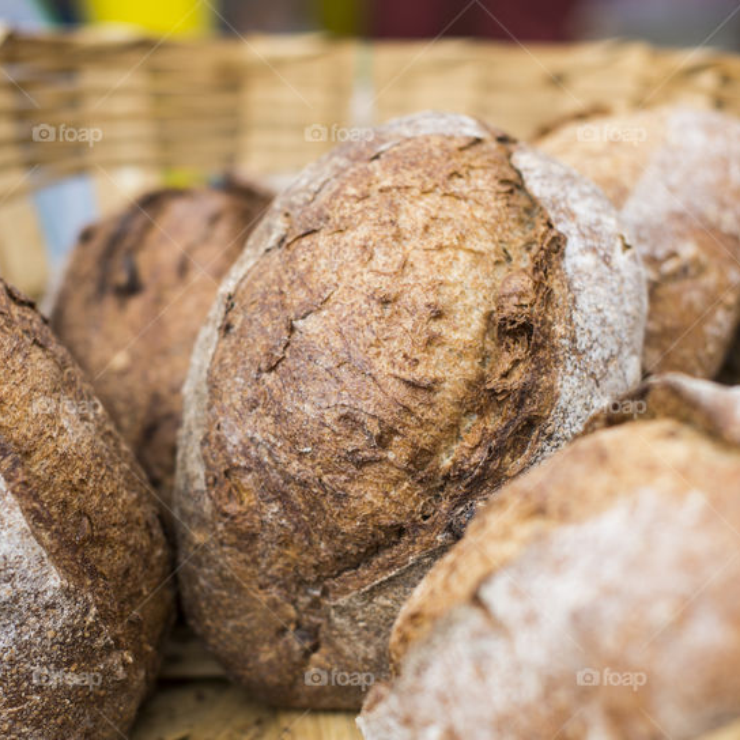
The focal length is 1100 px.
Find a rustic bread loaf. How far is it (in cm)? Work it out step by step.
Pixel: (387, 387)
Edges: (223, 664), (529, 154)
Size in the image = sqrt((529 - 223)^2 + (664 - 154)^2) = 595 px
Real size: about 21.0 cm
Depth = focal length * real size / size in the image = 1100 * 21.0 / 595 = 38.8 cm
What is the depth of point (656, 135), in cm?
50.0
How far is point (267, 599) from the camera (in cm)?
40.8
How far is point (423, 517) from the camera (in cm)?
37.7
